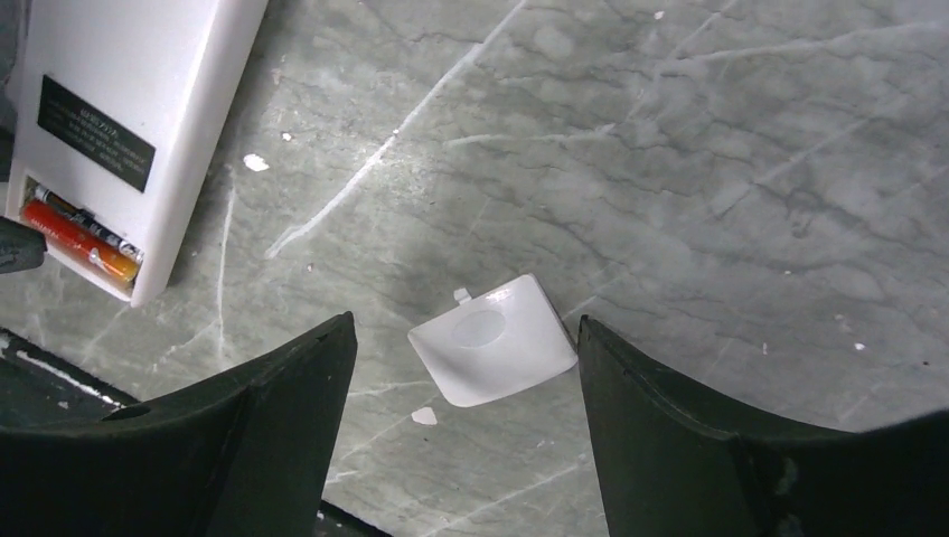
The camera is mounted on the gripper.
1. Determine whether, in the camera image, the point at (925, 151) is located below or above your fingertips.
Above.
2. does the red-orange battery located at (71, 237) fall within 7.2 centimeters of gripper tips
No.
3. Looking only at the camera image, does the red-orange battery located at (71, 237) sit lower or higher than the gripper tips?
Higher.
